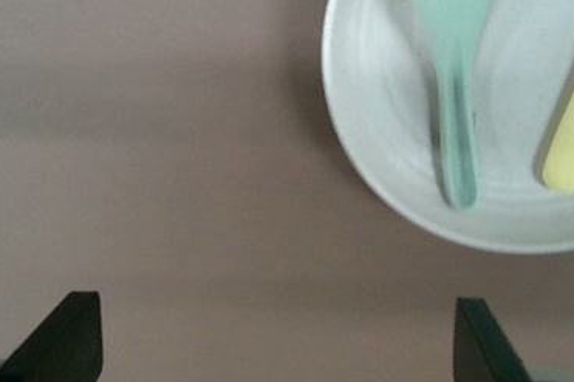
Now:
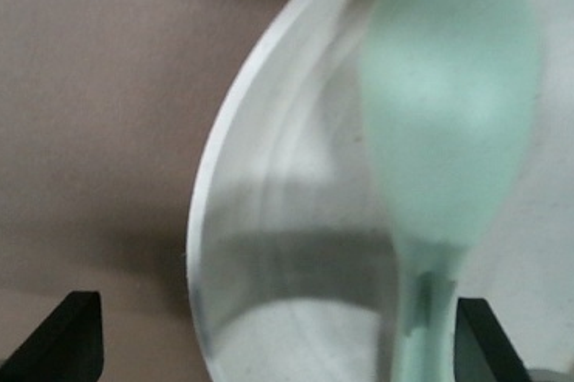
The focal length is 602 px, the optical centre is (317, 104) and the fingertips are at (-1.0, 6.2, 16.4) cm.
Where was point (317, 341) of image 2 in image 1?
[396, 125]
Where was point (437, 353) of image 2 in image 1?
[464, 120]
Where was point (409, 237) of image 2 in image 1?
[440, 41]
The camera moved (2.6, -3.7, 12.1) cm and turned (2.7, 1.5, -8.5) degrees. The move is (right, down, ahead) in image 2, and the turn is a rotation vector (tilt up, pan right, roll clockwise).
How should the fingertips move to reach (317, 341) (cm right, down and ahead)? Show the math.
Same point in image 1: (396, 125)
Lens distortion: small
With the camera's turn undone = (396, 125) rotated by (-2.7, -1.5, 8.5) degrees = (374, 164)
Parallax in y = 164 - 341 = -177 px
Pixels from centre = 164 - 104 = 60 px
Depth = (focal length * move down - pixels from centre * move ahead) / parallax = (602 * (-3.7) - 60 * 12.1) / (-177) = (-2227.4 - 726) / (-177) = -2953.4 / (-177) = 16.7 cm
Right of the camera = (x - centre x) * depth / focal length = (317 - 317) * 16.7 / 602 = 0.0 cm
Down from the camera = (y - centre y) * depth / focal length = (341 - 104) * 16.7 / 602 = 6.6 cm
Offset = (right, down, depth) - fingertips = (0.0, 6.6, 16.7) - (-1.0, 6.2, 16.4) = (1.0, 0.4, 0.3) cm
Between the fingers? yes
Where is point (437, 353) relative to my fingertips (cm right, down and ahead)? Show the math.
Same point in image 1: (464, 120)
Lens distortion: small
With the camera's turn undone = (464, 120) rotated by (-2.7, -1.5, 8.5) degrees = (442, 169)
Parallax in y = 169 - 353 = -184 px
Pixels from centre = 169 - 104 = 65 px
Depth = (focal length * move down - pixels from centre * move ahead) / parallax = (602 * (-3.7) - 65 * 12.1) / (-184) = (-2227.4 - 786.5) / (-184) = -3013.9 / (-184) = 16.4 cm
Right of the camera = (x - centre x) * depth / focal length = (437 - 317) * 16.4 / 602 = 3.3 cm
Down from the camera = (y - centre y) * depth / focal length = (353 - 104) * 16.4 / 602 = 6.8 cm
Offset = (right, down, depth) - fingertips = (3.3, 6.8, 16.4) - (-1.0, 6.2, 16.4) = (4.3, 0.6, 0.0) cm
Between the fingers? maybe
